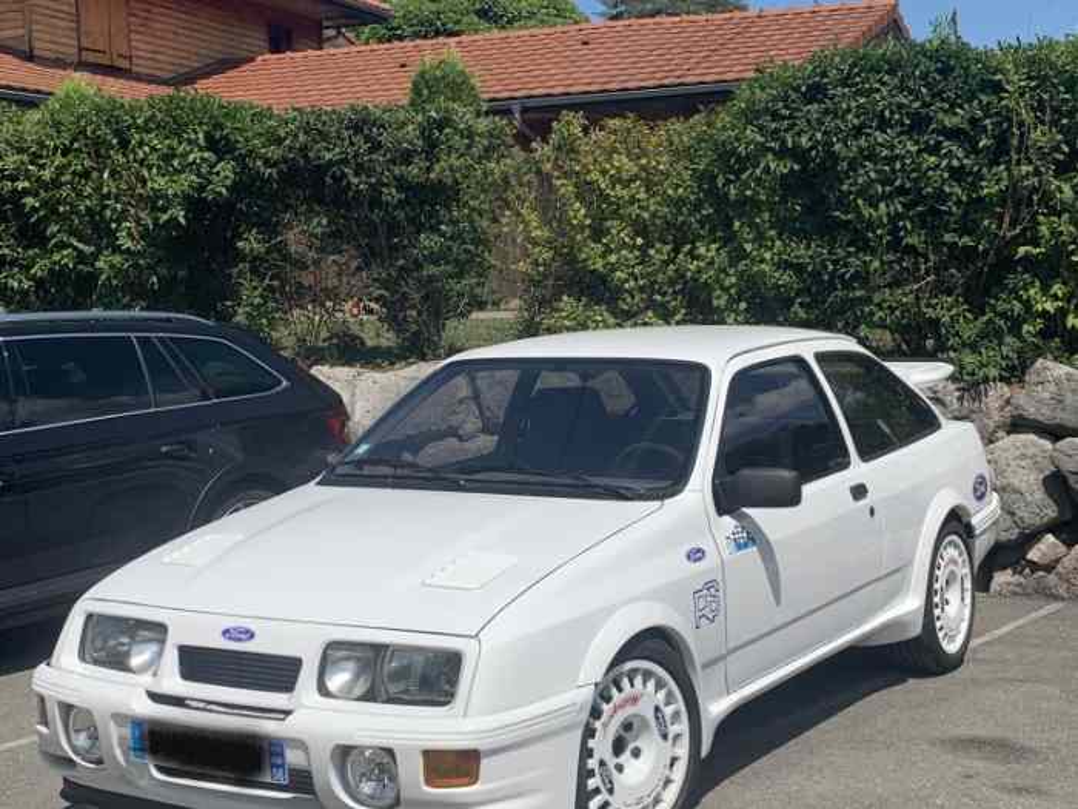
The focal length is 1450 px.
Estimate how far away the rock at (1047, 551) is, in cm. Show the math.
Endpoints: (1059, 538), (1032, 566)
True size: about 23.4 cm
Apparent size = sqrt((1059 - 1032)^2 + (566 - 538)^2) = 39 px
Depth = focal length * true size / apparent size = 1450 * 23.4 / 39 = 870.0 cm
